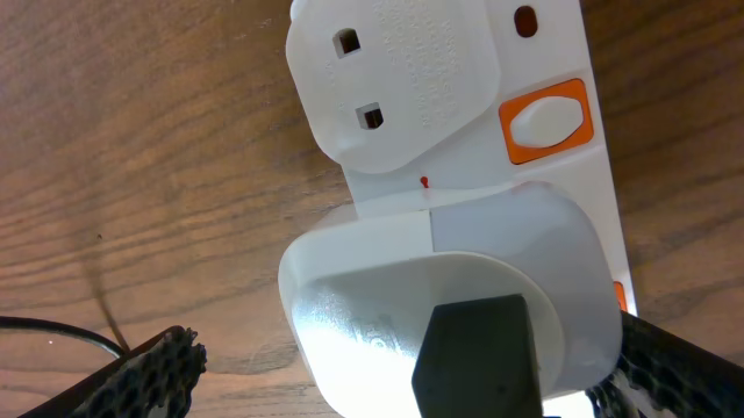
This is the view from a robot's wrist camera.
Question: Along the approach direction, how far is the white adapter seen at column 445, row 83 past the fingertips? Give it in cm.
Answer: 2.0 centimetres

Question: right of the claw: the white adapter seen at column 445, row 83?
Answer: yes

Question: Whether the orange switch seen at column 572, row 91 is to the gripper's right.
Answer: yes

Question: tcp to the orange switch seen at column 572, row 91 along the approach axis, how far
Give it in cm.
Answer: 2.1 centimetres

